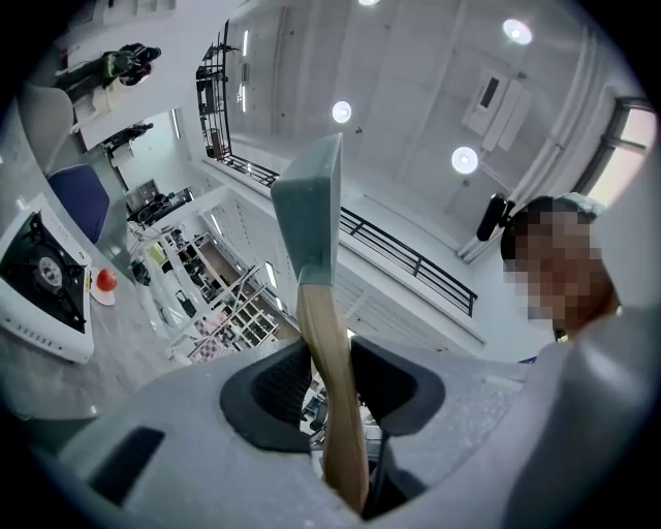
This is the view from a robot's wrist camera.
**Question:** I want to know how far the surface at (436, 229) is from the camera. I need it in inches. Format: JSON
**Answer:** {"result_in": 134.5}

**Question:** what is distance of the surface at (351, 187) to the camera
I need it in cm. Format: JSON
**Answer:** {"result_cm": 440.5}

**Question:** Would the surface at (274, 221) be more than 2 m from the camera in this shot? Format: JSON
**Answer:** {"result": true}

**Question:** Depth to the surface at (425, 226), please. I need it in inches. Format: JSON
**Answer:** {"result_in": 137.1}

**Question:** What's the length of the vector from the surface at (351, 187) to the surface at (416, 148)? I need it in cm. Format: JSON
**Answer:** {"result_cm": 207.9}

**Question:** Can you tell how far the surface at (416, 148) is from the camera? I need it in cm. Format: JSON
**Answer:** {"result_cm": 294.5}

